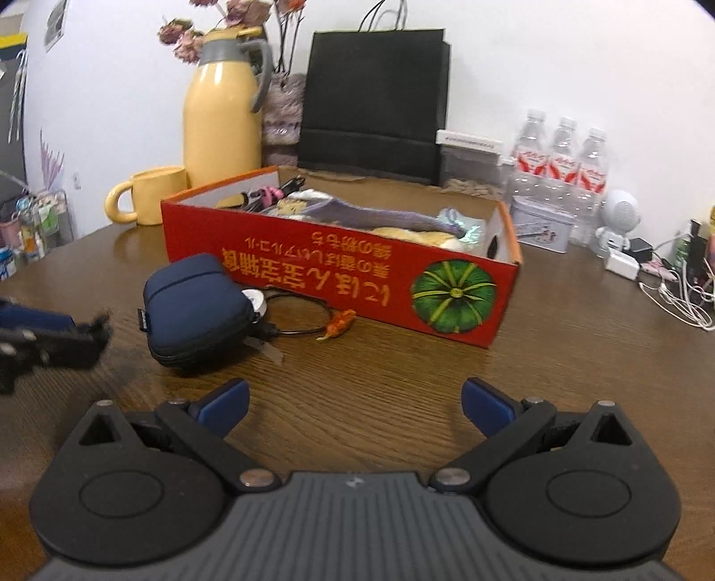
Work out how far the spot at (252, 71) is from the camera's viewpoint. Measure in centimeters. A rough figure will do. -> It's about 45cm away.
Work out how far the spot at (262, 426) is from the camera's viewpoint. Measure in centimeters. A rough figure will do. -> It's about 17cm away.
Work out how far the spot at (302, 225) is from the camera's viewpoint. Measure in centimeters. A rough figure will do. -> It's about 24cm away.
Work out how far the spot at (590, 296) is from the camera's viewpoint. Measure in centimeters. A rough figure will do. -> It's about 34cm away.
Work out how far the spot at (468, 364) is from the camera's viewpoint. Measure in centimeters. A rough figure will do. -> It's about 23cm away.
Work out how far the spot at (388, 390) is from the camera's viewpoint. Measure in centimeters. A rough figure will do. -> It's about 20cm away.
